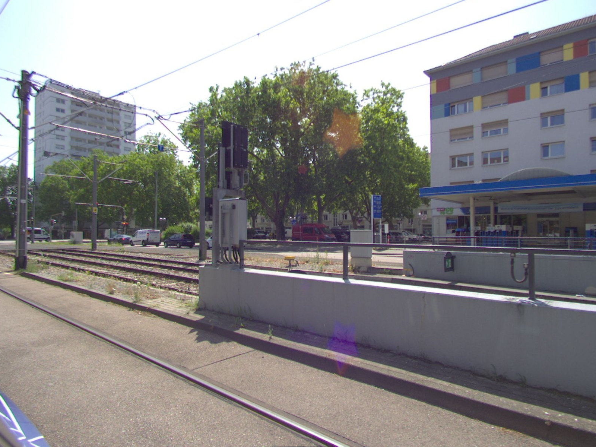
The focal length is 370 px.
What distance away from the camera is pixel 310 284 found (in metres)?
12.9

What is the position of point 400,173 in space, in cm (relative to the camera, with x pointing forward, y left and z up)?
(5560, -1541, 734)

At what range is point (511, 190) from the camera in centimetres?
2604

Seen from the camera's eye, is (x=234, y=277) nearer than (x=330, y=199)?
Yes

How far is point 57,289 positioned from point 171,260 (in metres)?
11.8

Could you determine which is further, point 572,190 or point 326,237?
point 326,237

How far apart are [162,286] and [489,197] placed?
87.2 ft

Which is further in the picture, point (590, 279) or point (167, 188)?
point (167, 188)

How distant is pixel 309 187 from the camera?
43127 mm

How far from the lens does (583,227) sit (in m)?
32.2

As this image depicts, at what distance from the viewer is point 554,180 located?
24.4 m

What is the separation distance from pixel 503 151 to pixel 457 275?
30.9 meters

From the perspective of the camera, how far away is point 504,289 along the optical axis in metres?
9.86

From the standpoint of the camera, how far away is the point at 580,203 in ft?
106

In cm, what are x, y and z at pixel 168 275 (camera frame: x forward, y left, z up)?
(1478, 514, -199)

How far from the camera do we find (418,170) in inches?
2350

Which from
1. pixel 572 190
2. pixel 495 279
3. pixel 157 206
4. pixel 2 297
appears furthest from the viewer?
pixel 157 206

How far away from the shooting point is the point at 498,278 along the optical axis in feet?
34.3

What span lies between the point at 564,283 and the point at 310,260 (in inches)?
336

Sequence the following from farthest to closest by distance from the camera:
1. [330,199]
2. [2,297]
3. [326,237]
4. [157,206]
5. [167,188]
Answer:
[167,188]
[157,206]
[330,199]
[326,237]
[2,297]

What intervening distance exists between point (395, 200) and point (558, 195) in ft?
83.4

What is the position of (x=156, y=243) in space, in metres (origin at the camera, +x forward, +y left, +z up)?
(42.81, 16.27, -2.22)

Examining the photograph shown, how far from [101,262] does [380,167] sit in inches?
1273
